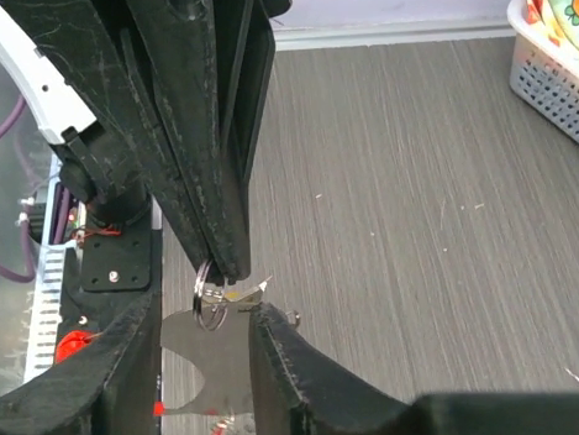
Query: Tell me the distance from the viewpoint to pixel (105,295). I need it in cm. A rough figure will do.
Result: roughly 50 cm
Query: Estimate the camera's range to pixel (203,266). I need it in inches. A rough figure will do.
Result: roughly 6 in
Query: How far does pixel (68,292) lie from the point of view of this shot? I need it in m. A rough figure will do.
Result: roughly 0.50 m
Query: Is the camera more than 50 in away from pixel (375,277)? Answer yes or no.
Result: no
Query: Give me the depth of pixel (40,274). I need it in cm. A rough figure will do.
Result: roughly 51 cm
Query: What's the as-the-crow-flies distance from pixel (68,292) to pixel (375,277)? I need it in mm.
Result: roughly 305 mm
